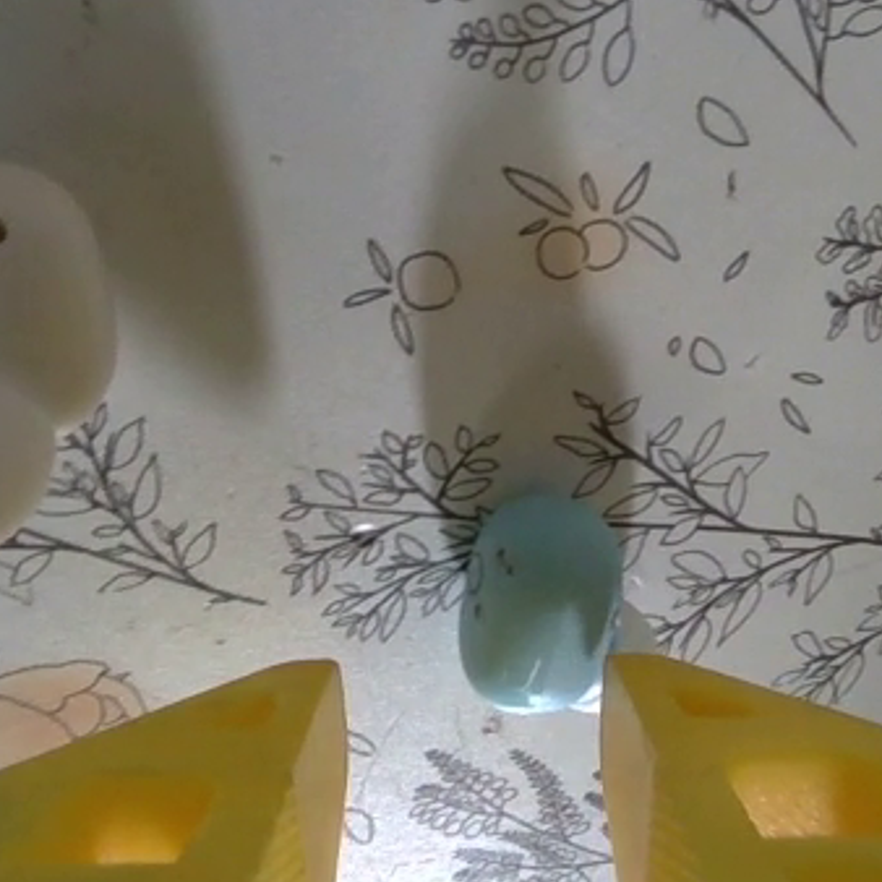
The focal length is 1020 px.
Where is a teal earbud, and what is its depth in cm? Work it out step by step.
Position in the image: (533, 601)
Edge pixels: (531, 710), (552, 492)
Span in the image = √((552 − 531)² + (710 − 492)²) = 219 px
Physical span ≈ 2.1 cm
Depth = focal length × physical span / span in the image = 1020 × 2.1 / 219 = 9.8 cm
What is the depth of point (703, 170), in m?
0.095
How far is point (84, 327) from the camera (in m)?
0.075
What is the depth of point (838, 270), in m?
0.103
